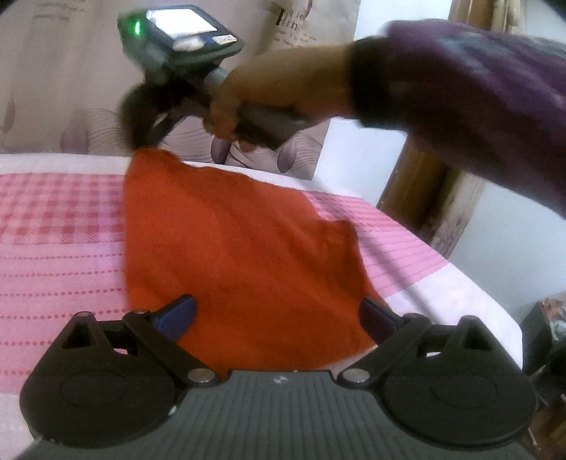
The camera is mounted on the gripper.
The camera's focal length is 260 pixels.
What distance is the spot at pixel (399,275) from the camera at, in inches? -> About 13.1 inches.
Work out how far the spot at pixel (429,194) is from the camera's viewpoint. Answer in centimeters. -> About 110.3 centimeters.
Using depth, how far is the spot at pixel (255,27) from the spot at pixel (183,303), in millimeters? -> About 477 millimeters.
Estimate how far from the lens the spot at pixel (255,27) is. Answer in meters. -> About 0.365 meters.
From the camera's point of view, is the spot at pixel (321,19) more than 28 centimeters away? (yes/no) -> Yes.
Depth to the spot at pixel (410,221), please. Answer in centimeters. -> About 112.1 centimeters.
